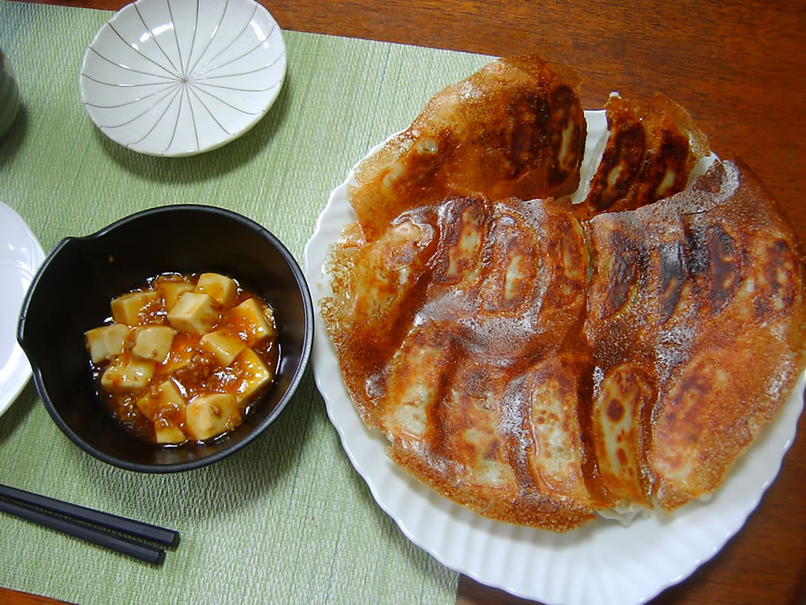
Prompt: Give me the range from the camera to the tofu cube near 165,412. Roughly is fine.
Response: Approximately 45 cm.

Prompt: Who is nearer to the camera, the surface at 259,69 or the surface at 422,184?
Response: The nearer one is the surface at 422,184.

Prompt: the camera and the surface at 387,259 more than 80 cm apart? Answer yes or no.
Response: No

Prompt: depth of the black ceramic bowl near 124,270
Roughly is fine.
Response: It's about 48 cm away.

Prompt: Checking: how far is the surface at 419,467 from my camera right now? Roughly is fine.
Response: About 43 cm.

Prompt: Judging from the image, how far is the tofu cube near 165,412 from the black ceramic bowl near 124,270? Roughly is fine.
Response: approx 8 cm

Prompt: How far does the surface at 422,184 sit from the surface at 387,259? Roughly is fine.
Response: Approximately 5 cm.

